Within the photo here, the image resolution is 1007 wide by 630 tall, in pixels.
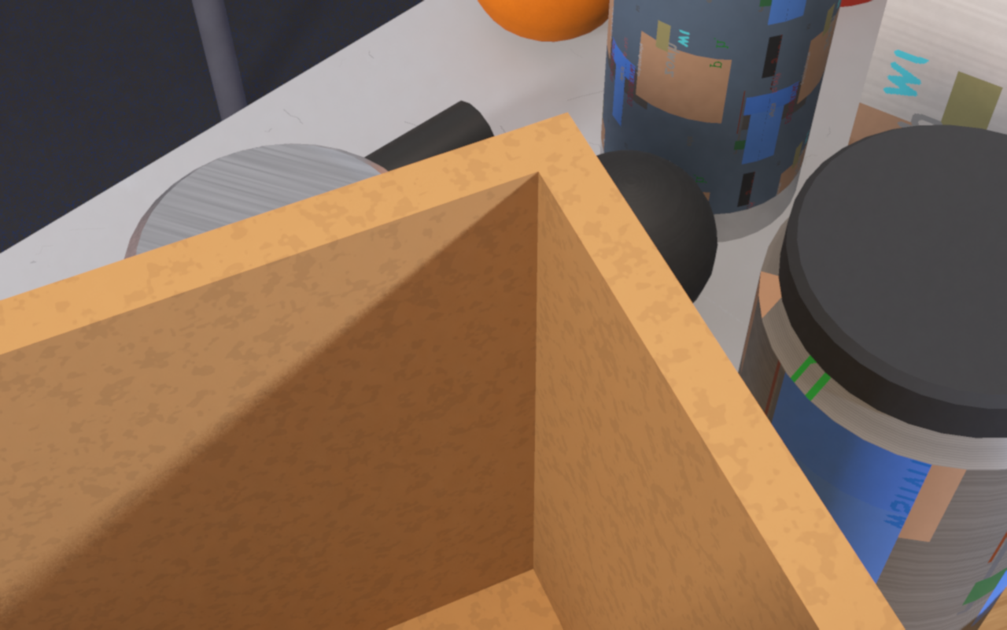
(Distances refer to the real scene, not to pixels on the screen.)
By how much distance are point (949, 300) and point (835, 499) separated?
5.4 cm

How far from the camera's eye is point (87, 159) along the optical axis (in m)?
1.37

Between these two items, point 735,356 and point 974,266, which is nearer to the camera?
point 974,266

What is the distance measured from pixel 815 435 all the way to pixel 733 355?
14.2cm

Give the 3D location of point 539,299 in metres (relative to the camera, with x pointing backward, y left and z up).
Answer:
(-0.290, -0.007, 0.003)

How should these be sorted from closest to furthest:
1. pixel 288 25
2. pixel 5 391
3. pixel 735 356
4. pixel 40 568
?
1. pixel 5 391
2. pixel 40 568
3. pixel 735 356
4. pixel 288 25

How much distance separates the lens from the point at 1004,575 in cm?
34.1

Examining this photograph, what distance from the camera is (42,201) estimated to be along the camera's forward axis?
52.85 inches

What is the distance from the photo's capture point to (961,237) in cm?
29.5

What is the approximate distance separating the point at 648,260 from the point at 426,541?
13.4 cm

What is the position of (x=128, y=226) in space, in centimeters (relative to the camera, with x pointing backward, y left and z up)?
(-47.7, 12.8, 3.0)

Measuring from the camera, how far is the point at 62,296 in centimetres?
24.3

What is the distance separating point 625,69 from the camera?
429mm

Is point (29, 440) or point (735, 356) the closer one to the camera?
point (29, 440)

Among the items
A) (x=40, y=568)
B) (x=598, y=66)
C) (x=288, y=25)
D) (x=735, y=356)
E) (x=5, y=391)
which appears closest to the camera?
(x=5, y=391)

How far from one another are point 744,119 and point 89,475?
233mm

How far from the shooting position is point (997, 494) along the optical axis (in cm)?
29.4

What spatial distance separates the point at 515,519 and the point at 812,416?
0.10m

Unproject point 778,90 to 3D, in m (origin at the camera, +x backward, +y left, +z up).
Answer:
(-0.417, -0.082, 0.067)

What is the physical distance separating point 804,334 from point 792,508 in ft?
0.27

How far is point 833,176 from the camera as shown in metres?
0.31

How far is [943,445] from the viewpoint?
0.935ft

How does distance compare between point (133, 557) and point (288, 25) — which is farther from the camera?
point (288, 25)
